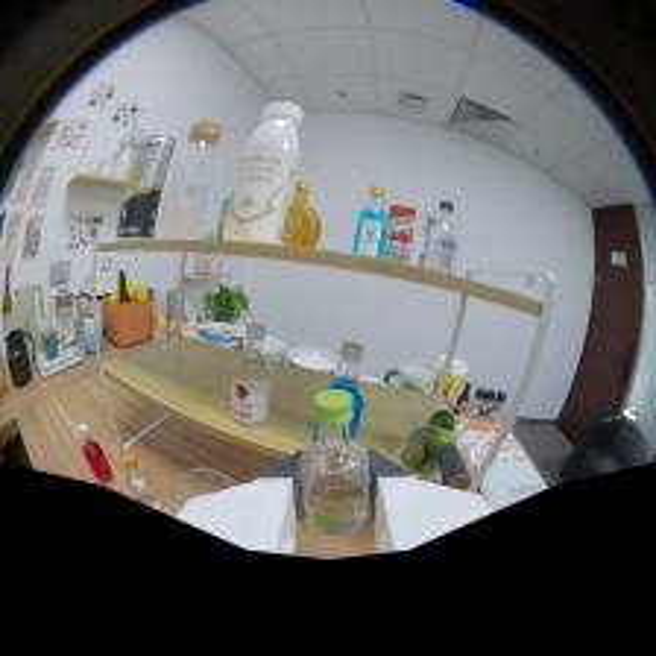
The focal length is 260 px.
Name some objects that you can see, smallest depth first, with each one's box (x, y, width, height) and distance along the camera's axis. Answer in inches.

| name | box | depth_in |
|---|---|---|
| clear glass bowl | [170, 469, 64, 46] | 7.0 |
| white bottle | [223, 102, 82, 141] | 7.1 |
| small bottle with orange cap | [123, 451, 38, 59] | 7.4 |
| glass bottle with wooden lid | [155, 120, 68, 120] | 7.5 |
| black can | [117, 135, 59, 102] | 8.3 |
| blue bottle | [313, 343, 50, 99] | 8.3 |
| clear bottle with white label | [231, 322, 41, 103] | 8.5 |
| blue bottle | [351, 184, 39, 74] | 10.4 |
| white bottle | [419, 214, 20, 55] | 10.5 |
| yellow glass bottle | [284, 182, 38, 64] | 11.3 |
| green potted plant | [205, 284, 44, 38] | 56.1 |

